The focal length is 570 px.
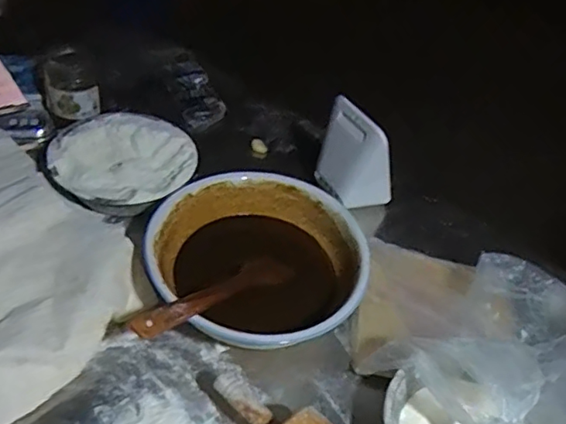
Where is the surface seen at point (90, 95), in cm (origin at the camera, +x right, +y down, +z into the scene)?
(-28.0, -16.9, 82.1)

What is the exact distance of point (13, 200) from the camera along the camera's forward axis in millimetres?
688

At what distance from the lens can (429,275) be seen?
743 mm

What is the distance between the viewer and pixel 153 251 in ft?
2.006

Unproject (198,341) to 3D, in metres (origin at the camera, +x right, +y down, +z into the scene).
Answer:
(-0.095, 0.146, 0.638)

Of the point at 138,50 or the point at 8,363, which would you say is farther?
the point at 138,50

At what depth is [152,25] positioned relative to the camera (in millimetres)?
969

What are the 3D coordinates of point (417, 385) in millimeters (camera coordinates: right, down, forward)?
(142, 183, 595)

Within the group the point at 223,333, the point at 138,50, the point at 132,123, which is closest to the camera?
the point at 223,333

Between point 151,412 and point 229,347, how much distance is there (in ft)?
0.358

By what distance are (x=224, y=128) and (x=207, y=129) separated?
2.7 cm

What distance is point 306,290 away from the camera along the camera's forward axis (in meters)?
0.662

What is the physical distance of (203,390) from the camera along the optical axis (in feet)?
1.957

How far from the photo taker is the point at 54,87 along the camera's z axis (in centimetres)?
81.9

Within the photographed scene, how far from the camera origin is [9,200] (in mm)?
691

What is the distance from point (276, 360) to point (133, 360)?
0.514 ft

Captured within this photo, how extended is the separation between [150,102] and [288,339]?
0.530m

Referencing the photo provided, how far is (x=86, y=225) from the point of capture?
67.5 cm

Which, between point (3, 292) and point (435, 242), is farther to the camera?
point (435, 242)

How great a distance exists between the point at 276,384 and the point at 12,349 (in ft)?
0.883

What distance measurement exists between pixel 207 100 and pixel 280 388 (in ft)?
1.633

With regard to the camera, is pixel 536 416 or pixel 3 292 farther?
pixel 3 292

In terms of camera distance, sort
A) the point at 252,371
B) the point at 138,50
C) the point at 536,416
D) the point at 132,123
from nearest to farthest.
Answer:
the point at 536,416 → the point at 252,371 → the point at 132,123 → the point at 138,50
